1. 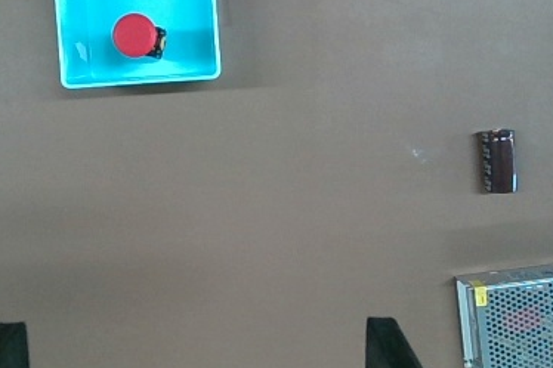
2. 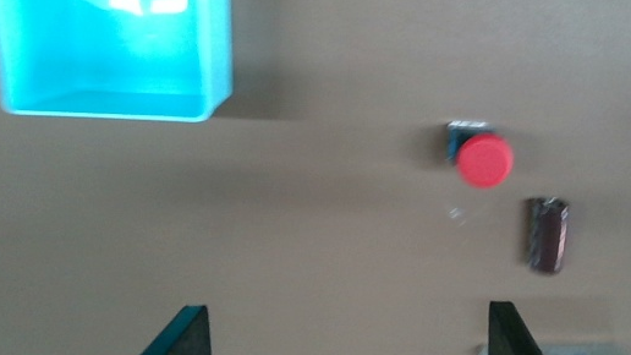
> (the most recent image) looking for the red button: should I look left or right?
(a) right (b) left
a
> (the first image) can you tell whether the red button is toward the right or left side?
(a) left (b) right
a
